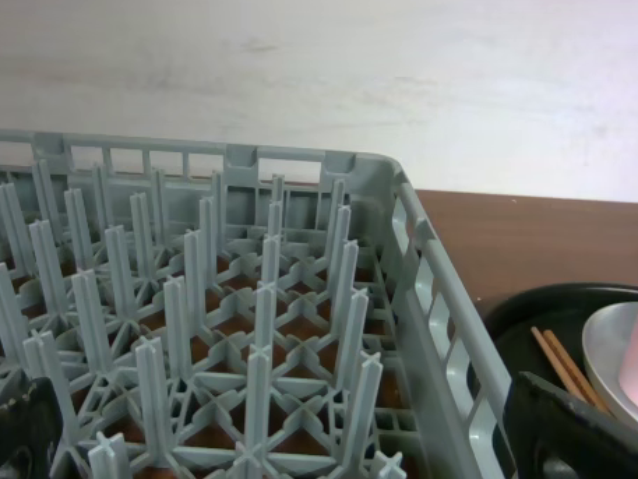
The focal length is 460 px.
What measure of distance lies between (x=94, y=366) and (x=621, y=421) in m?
0.35

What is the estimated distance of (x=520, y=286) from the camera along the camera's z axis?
46.0cm

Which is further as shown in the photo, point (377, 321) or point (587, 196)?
point (587, 196)

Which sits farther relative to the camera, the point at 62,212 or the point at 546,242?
the point at 546,242

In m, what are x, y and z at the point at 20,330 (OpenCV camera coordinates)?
(-0.191, 0.058, 0.274)

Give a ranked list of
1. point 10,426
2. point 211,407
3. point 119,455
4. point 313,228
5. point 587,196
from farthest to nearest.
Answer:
point 587,196
point 313,228
point 211,407
point 119,455
point 10,426

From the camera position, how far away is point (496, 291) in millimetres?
448

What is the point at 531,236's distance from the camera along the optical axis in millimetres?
556

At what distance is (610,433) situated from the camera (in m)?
0.07

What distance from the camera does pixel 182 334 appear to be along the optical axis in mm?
272

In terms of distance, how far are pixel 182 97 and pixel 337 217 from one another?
0.30 meters

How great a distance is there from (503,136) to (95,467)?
1.963ft

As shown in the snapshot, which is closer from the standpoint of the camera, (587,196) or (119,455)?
(119,455)

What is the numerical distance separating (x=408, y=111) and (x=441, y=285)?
0.37 meters

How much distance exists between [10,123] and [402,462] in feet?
2.01

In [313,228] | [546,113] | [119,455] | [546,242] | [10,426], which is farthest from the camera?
[546,113]

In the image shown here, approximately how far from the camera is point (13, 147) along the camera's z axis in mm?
462

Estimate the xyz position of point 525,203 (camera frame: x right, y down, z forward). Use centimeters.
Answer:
(28.2, -5.0, 64.1)

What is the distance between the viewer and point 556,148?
628 mm

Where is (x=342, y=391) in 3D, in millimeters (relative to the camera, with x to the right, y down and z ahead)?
(15, 99, 297)

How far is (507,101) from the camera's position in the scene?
0.59 metres

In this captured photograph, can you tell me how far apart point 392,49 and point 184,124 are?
27.7 cm

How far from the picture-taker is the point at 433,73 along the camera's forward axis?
1.866ft
